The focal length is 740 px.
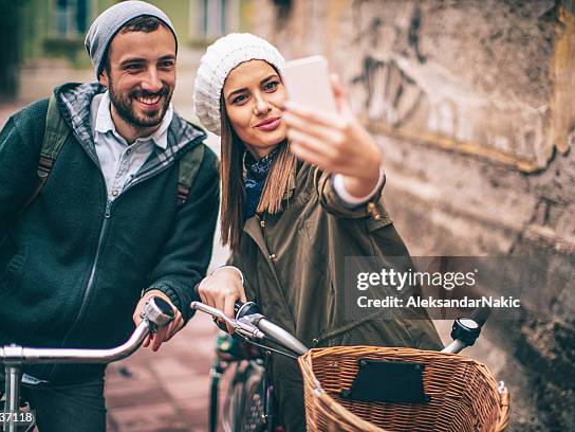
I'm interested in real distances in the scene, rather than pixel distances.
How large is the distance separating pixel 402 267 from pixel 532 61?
6.69 feet

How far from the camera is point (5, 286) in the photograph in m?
2.35

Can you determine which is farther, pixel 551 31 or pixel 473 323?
pixel 551 31

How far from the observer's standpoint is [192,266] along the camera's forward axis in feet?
8.00

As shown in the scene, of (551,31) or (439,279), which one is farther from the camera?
(439,279)

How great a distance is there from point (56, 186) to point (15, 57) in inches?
750

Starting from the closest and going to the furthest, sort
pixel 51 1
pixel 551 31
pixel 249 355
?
pixel 249 355 < pixel 551 31 < pixel 51 1

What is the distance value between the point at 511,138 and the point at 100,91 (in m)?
2.21

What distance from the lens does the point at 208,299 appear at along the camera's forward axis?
2195 mm

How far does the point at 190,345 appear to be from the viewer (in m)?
5.08

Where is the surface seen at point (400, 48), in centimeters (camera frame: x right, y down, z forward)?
(79, -117, 519)

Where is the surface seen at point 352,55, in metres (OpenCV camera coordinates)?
(0.53, -1.31, 6.06)

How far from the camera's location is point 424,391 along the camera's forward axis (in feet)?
6.34

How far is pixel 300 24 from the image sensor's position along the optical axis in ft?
24.6

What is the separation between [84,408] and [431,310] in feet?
7.96

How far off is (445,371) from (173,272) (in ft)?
3.03

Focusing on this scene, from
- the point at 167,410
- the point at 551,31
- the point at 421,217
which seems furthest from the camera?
the point at 421,217

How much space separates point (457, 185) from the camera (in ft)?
14.5

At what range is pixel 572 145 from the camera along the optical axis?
3295mm

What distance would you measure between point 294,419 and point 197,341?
117 inches

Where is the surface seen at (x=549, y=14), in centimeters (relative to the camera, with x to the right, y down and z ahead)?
(124, -95, 350)

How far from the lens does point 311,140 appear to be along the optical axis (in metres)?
1.56

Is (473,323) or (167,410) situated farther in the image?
(167,410)
